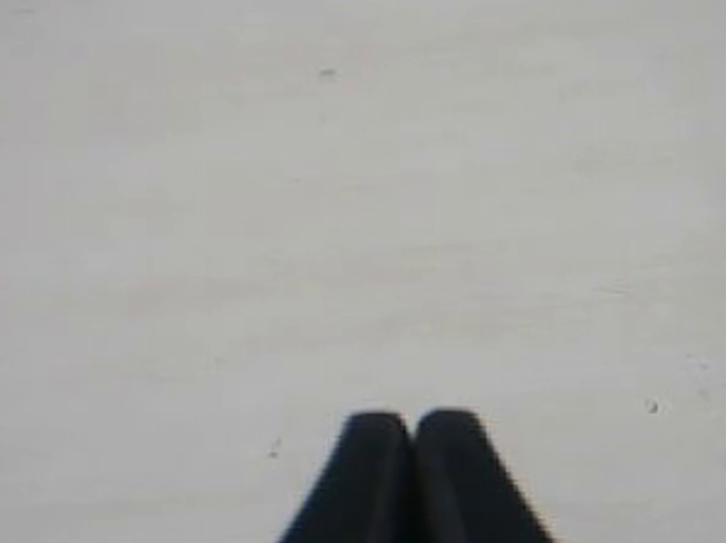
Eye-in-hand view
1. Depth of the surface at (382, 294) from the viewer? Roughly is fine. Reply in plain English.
The distance between the lens and the surface at (382, 294) is 42 centimetres.
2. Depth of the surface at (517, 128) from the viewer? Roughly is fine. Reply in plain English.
The distance between the lens and the surface at (517, 128) is 49 centimetres.
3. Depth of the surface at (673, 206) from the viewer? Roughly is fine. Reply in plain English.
The distance between the lens and the surface at (673, 206) is 44 centimetres.
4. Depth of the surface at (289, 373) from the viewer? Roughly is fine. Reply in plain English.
The distance between the lens and the surface at (289, 373) is 39 centimetres.
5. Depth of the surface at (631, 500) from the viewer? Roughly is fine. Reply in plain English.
The distance between the lens and the surface at (631, 500) is 34 centimetres.
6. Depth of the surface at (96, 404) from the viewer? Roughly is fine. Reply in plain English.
The distance between the lens and the surface at (96, 404) is 39 centimetres.
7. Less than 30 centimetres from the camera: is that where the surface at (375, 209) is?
no
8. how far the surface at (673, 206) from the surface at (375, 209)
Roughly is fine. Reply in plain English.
The direct distance between the surface at (673, 206) and the surface at (375, 209) works out to 11 centimetres.
